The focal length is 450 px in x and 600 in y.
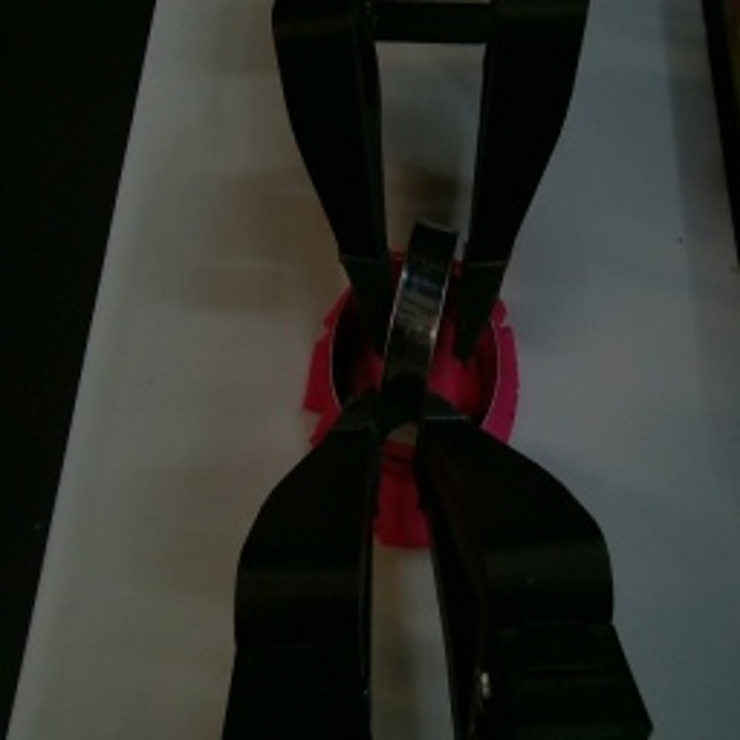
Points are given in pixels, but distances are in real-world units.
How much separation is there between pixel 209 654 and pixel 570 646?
0.431ft

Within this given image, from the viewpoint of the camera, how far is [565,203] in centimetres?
18.2

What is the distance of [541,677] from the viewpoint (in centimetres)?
6.6

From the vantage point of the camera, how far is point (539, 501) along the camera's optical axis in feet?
0.267

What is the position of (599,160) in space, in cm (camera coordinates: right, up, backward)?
(9.6, 6.5, -18.5)

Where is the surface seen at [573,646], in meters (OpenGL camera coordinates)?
(0.032, -0.032, -0.069)

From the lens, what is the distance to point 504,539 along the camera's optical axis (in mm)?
74

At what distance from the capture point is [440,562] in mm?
113

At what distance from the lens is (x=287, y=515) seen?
0.082m

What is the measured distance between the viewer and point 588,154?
18.6cm

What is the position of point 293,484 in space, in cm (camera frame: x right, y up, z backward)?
(-1.5, -1.7, -9.2)

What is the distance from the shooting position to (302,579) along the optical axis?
0.232 ft

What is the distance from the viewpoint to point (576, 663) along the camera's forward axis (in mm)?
67
